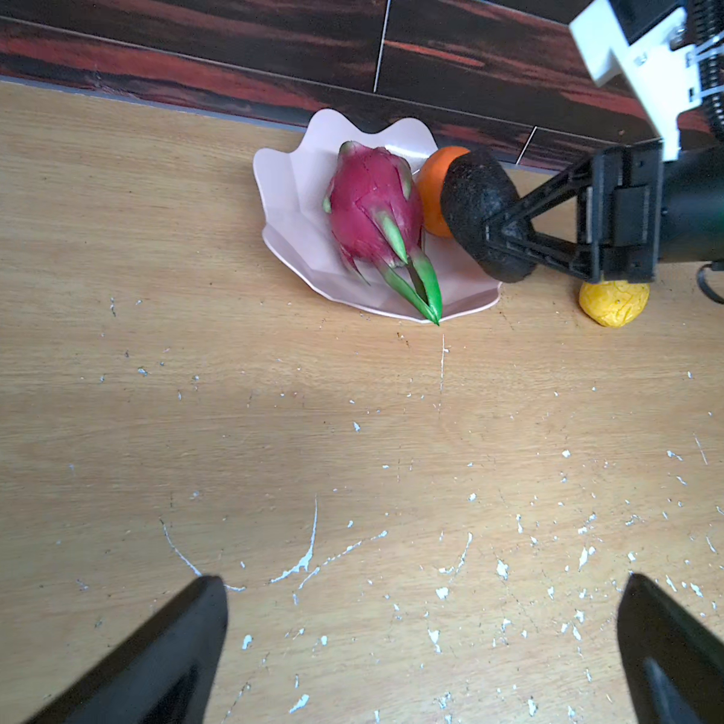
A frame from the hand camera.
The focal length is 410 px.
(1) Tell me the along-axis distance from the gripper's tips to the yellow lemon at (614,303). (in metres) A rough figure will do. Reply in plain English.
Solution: Along the tool axis, the yellow lemon at (614,303) sits beyond the tool tip by 0.34 m.
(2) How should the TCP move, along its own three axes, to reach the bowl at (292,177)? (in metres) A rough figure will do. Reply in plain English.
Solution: The hand-frame displacement from the fingertips to the bowl at (292,177) is 0.10 m to the left, 0.06 m up and 0.33 m forward.
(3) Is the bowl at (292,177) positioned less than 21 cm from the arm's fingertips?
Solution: no
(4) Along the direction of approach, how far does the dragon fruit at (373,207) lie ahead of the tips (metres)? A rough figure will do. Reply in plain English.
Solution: The dragon fruit at (373,207) lies ahead of the gripper tips, along the gripper axis, by 0.28 m.
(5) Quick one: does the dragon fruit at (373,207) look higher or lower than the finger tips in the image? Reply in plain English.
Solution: The dragon fruit at (373,207) is higher in the image.
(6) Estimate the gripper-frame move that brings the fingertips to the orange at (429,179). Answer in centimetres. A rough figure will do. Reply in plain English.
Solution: The TCP reaches the orange at (429,179) after a tool-frame translation of 2 cm to the right, 6 cm up and 33 cm forward.
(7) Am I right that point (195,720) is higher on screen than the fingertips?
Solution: No.
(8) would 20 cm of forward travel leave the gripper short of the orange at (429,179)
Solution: yes
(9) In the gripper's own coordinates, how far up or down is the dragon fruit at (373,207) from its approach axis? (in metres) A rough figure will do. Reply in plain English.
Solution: In the gripper's own frame, the vertical correction needed to align with the dragon fruit at (373,207) is 0.05 m up.
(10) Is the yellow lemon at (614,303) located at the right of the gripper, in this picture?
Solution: yes
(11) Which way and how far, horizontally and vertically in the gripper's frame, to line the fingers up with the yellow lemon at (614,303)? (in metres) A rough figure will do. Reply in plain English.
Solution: To center the yellow lemon at (614,303) on the tool axis, the gripper moves 0.21 m to the right and 0.05 m down.
